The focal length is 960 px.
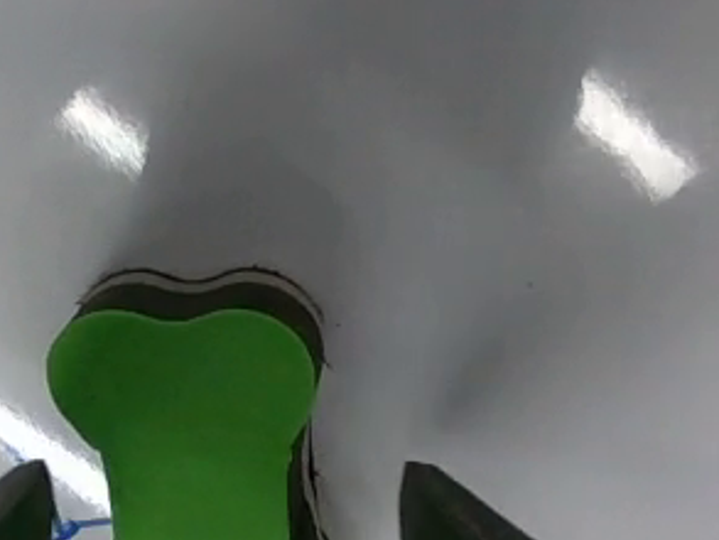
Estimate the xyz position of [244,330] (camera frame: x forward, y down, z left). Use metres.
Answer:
(0.136, 0.009, 0.017)

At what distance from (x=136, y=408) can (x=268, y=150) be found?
43 millimetres

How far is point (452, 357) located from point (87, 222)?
0.06m

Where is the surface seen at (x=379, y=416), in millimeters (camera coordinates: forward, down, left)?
(159, 24, -3)

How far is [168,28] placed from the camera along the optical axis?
0.445 ft

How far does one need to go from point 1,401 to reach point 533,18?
0.343ft

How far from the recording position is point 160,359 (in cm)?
13.8

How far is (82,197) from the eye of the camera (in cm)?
14.6

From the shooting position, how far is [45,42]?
0.14 meters

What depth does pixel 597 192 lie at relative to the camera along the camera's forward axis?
144mm

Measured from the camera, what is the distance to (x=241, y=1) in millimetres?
134

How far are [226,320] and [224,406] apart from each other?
14 mm

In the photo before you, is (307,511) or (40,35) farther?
(307,511)

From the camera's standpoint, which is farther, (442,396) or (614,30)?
(442,396)

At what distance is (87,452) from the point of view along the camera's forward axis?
0.16m

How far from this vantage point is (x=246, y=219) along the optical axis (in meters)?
0.15

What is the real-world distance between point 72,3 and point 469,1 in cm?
5.4

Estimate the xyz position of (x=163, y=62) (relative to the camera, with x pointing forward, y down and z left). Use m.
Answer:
(0.137, -0.029, 0.028)

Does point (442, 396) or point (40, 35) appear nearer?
point (40, 35)

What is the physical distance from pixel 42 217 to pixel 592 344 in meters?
0.09

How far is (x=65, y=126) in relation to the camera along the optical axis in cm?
14.1
